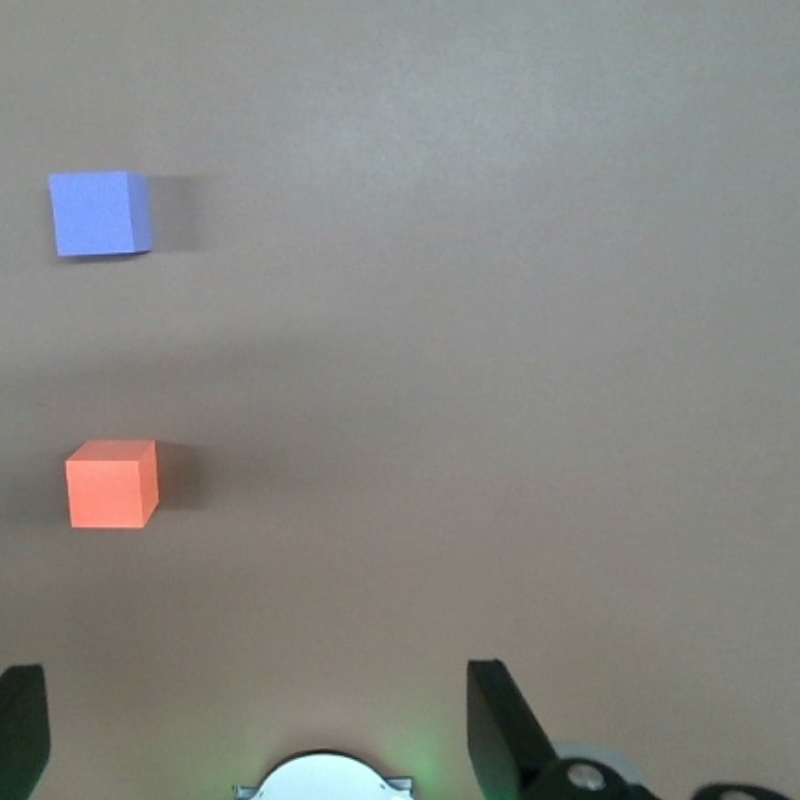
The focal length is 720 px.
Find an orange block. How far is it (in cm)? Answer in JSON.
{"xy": [111, 483], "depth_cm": 59.3}
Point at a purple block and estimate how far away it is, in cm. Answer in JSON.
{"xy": [100, 212], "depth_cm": 53.4}
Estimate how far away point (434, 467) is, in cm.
64.5
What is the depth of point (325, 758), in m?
0.72
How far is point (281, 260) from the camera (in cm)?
60.1
